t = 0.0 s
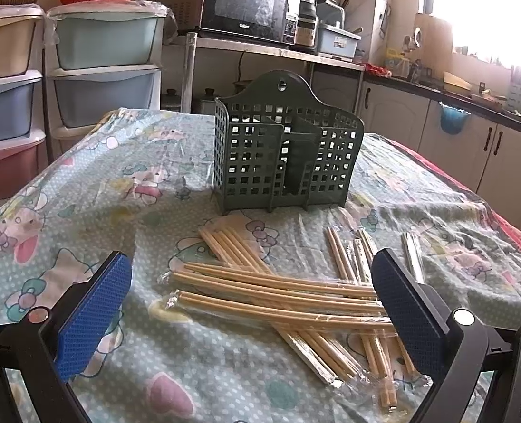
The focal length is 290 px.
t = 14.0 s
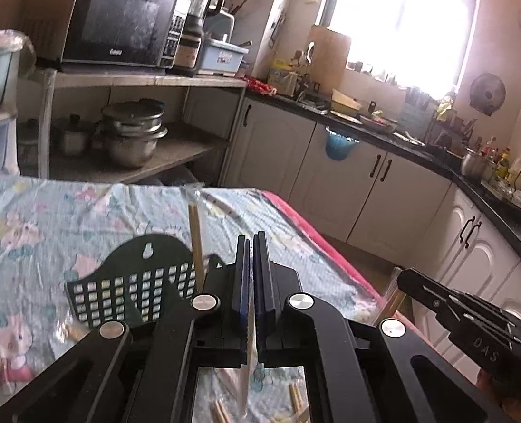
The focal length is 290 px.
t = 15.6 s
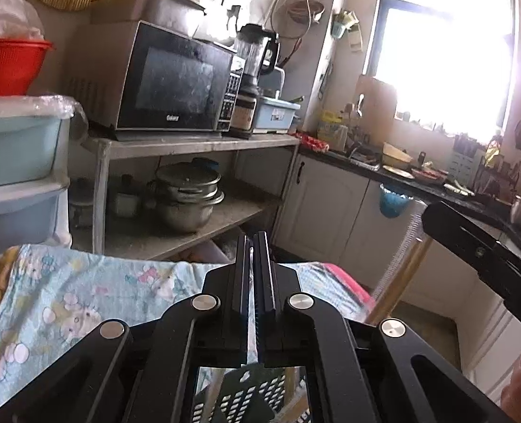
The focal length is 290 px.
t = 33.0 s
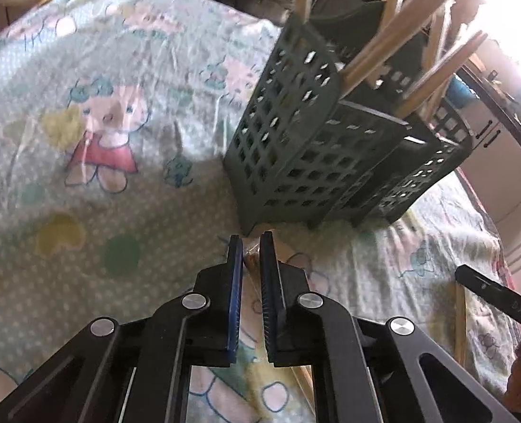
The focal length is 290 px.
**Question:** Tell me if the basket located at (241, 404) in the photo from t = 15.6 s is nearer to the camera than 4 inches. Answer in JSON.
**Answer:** {"estimate": false}

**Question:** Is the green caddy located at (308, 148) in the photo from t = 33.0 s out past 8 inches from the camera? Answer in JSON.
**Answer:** {"estimate": false}

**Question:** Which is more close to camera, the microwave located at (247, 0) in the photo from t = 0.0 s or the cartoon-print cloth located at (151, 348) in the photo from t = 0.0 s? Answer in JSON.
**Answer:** {"estimate": "cartoon-print cloth"}

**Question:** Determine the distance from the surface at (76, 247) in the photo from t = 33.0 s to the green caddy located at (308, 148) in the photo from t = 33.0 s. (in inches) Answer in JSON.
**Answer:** {"estimate_in": 5.2}

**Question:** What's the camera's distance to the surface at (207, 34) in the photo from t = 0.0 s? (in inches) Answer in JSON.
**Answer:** {"estimate_in": 30.0}

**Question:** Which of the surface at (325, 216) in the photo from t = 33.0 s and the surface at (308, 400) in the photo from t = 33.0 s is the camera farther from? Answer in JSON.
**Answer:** {"estimate": "surface at (325, 216) in the photo from t = 33.0 s"}

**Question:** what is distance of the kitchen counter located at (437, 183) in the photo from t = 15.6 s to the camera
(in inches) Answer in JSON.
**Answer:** {"estimate_in": 59.0}

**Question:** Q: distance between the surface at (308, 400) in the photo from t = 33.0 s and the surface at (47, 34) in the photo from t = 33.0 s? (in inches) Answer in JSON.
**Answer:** {"estimate_in": 14.7}

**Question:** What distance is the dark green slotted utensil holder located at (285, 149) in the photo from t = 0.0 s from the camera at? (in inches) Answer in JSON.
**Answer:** {"estimate_in": 12.9}

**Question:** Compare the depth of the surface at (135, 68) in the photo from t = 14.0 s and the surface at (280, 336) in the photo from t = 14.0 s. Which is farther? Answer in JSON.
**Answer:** {"estimate": "surface at (135, 68) in the photo from t = 14.0 s"}

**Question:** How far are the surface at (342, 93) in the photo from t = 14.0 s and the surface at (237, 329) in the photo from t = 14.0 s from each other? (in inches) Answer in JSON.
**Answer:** {"estimate_in": 80.7}

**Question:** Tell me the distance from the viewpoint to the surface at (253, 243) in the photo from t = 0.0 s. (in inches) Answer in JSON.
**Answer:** {"estimate_in": 11.7}

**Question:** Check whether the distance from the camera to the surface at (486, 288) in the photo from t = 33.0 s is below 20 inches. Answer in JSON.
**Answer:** {"estimate": true}

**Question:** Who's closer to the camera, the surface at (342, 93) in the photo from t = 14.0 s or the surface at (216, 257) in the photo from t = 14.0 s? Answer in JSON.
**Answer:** {"estimate": "surface at (216, 257) in the photo from t = 14.0 s"}

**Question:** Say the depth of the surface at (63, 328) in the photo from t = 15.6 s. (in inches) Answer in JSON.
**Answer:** {"estimate_in": 14.1}

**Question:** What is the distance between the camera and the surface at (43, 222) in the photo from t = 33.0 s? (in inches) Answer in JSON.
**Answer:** {"estimate_in": 5.0}

